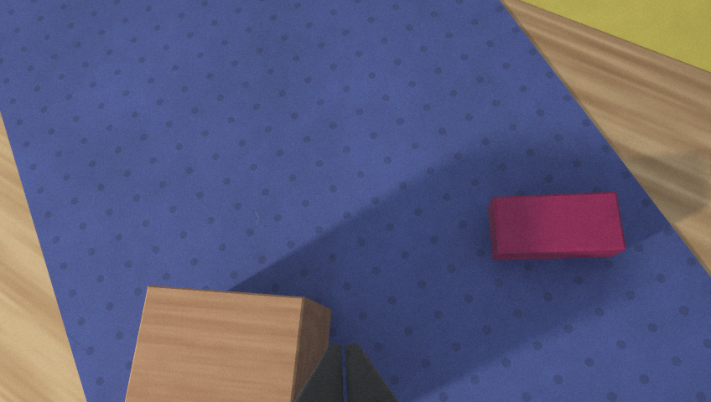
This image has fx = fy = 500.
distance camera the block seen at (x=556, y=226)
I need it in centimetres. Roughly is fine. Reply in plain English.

Roughly 18 centimetres.

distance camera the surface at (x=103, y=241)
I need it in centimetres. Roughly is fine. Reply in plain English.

Roughly 22 centimetres.

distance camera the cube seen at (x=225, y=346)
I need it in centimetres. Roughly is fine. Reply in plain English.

Roughly 15 centimetres.

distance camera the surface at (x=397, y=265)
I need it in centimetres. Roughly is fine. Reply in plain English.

Roughly 20 centimetres.

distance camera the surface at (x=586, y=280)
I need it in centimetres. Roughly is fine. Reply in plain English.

Roughly 19 centimetres.

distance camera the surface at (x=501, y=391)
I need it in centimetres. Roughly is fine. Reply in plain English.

Roughly 18 centimetres.

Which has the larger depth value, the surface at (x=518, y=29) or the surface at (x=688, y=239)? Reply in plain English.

The surface at (x=518, y=29) lies farther out.

